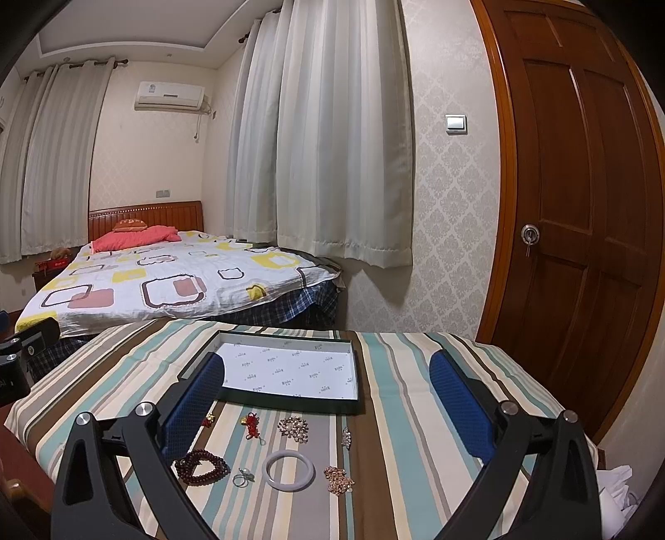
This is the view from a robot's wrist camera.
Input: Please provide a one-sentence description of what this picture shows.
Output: The picture shows a bedroom in which two dark gripper arms with blue pads are positioned over a striped surface holding a shallow tray and several pieces of jewellery, with a bed, curtains and a wooden door behind.
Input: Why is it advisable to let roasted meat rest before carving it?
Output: Resting allows the juices to redistribute, so that the meat remains moist when it is carved.
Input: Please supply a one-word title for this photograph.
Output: Jewellery
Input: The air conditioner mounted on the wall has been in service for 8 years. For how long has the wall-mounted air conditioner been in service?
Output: The air conditioner has been in service for 8 years.
Input: What's the depth of point (217, 227) in this frame, in cm? Number only.
Output: 247
Input: distance from camera to the red knot charm at pixel (252, 424), in cm? Number only.
Output: 34
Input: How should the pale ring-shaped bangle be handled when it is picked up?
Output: It should be grasped gently by its rim and kept from being dropped or knocked against hard surfaces.
